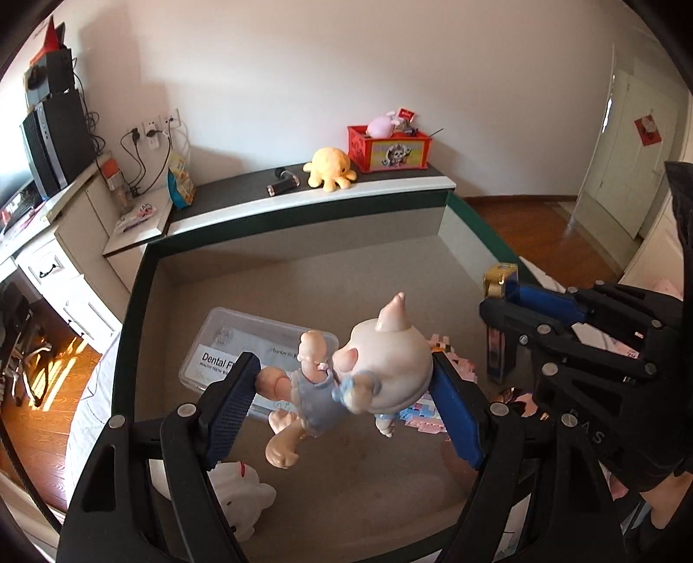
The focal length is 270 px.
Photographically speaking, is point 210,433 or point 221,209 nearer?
point 210,433

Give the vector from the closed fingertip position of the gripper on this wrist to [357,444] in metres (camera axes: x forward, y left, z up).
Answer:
(0.009, -0.010, -0.060)

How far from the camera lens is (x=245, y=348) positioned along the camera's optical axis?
14.7cm

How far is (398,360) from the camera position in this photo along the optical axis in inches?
3.36

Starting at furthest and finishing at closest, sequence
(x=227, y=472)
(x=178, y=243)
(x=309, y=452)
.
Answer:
(x=178, y=243) → (x=309, y=452) → (x=227, y=472)

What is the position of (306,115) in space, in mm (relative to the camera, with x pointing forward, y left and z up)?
(987, 146, 737)

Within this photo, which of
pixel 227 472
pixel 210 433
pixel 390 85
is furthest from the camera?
pixel 390 85

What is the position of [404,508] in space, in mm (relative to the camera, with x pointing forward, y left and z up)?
(111, -37, -130)

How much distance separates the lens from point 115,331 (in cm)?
79.0

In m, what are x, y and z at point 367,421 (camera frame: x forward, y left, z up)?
(0.149, -0.017, -0.084)

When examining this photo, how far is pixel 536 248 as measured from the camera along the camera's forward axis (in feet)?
4.707

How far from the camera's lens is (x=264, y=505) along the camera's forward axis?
0.095 metres

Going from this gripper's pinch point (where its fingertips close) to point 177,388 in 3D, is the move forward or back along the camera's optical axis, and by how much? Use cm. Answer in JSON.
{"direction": "forward", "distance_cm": 2.0}

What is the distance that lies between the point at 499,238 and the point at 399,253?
0.097 m

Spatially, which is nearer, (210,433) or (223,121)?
(210,433)

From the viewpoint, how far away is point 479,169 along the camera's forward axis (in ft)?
4.815

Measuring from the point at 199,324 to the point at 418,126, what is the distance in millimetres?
1391

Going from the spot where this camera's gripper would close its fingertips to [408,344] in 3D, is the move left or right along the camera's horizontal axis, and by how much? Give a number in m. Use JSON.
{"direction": "right", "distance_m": 0.024}

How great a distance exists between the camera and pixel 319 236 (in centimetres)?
22.8

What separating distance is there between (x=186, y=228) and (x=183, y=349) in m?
0.808

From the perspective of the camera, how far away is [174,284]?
203mm

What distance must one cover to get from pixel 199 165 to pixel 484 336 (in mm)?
1222

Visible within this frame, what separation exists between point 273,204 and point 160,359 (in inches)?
31.63

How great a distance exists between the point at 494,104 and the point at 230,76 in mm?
1438

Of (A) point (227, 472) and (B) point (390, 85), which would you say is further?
(B) point (390, 85)

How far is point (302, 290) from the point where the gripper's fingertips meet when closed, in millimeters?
97

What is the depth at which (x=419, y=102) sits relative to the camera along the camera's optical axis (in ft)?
3.483
